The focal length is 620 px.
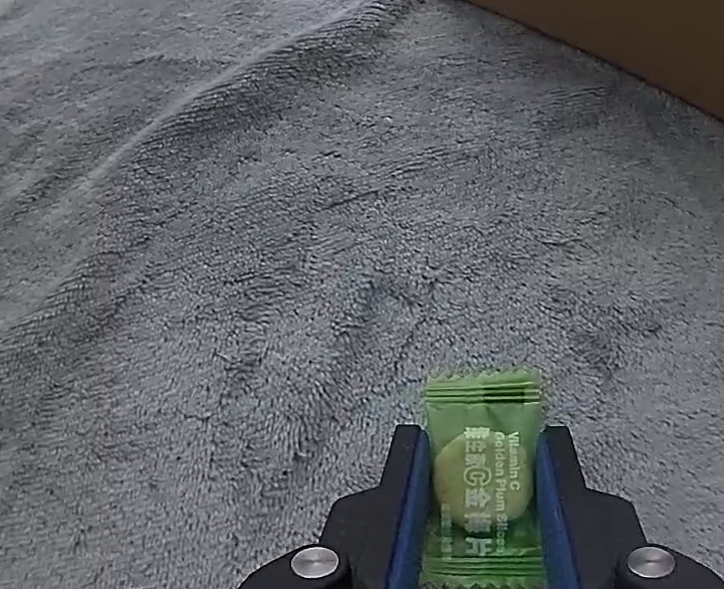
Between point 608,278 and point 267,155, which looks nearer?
point 608,278

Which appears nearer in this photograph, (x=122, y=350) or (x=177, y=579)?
(x=177, y=579)

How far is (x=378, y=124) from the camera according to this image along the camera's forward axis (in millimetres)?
173

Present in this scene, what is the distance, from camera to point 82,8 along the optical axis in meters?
0.220

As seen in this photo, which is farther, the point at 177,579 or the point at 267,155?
the point at 267,155

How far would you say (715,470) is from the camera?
0.384 ft

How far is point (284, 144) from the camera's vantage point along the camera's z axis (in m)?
0.172

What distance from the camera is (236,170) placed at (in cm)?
16.8

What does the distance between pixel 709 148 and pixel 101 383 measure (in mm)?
183

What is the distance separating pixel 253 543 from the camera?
0.118 metres

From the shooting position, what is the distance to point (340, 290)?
0.478 ft

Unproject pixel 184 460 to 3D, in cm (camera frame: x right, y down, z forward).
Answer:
(-4.0, 3.6, 12.8)

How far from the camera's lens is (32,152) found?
0.179 m

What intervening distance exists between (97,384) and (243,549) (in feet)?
0.173

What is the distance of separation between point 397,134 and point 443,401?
0.268ft

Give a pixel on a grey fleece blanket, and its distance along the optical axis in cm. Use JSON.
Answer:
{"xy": [142, 221], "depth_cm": 16.0}

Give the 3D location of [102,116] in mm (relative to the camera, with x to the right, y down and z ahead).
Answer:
(-86, -56, 183)

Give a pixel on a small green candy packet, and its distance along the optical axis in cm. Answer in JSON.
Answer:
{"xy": [482, 484], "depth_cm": 10.8}

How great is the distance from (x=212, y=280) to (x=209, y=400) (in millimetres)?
31
